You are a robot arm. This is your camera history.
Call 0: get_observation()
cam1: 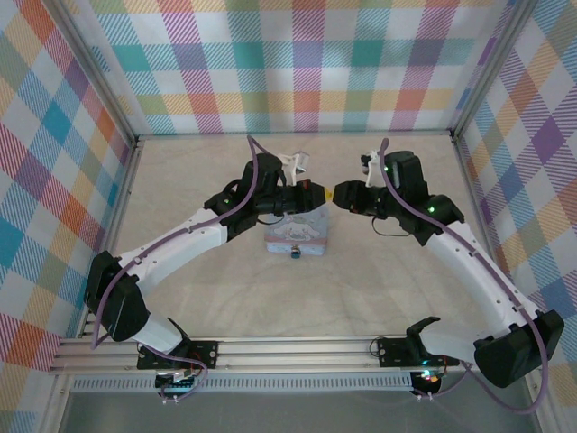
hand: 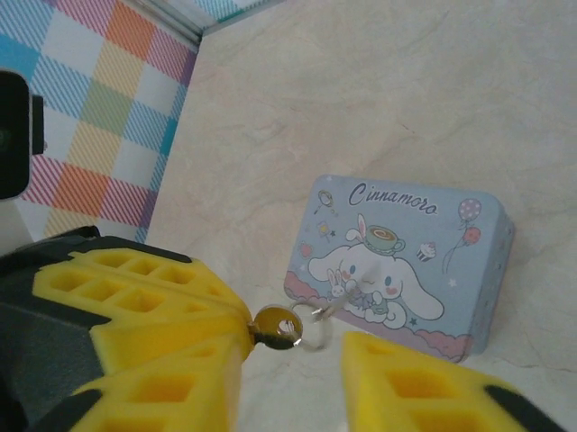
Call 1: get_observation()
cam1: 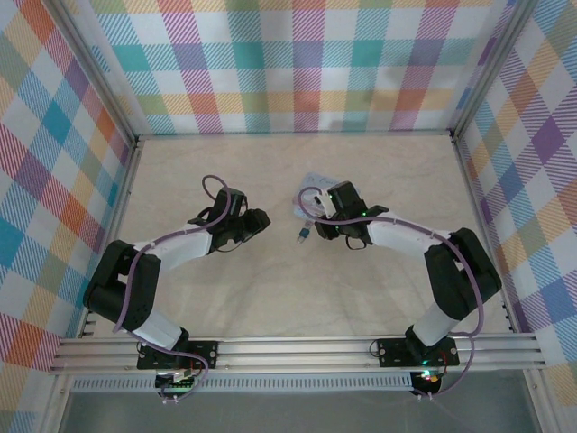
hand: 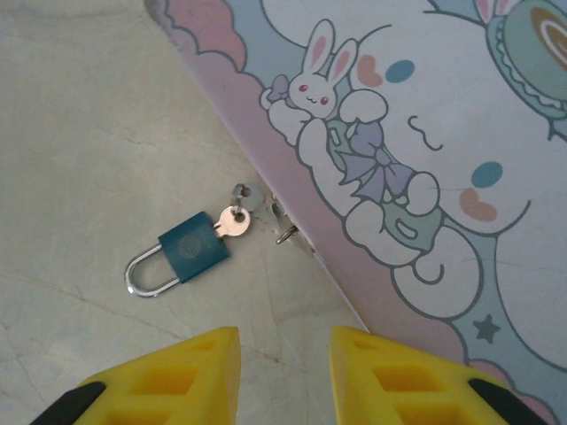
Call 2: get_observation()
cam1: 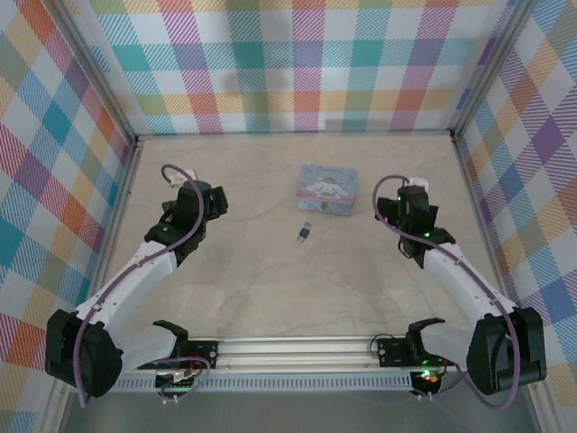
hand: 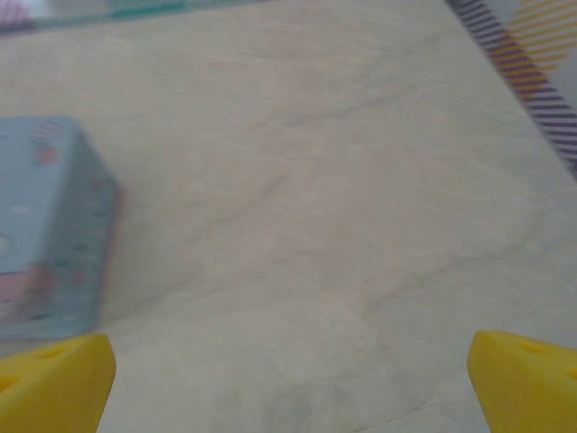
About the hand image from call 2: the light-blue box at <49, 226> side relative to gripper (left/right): Left
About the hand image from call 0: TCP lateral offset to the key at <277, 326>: Left by 0.003 m
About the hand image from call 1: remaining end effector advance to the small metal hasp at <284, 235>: 0.072 m
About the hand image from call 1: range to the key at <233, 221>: 0.161 m
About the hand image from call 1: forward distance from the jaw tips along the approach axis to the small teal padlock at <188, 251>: 0.062 m
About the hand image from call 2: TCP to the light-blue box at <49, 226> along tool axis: 0.103 m
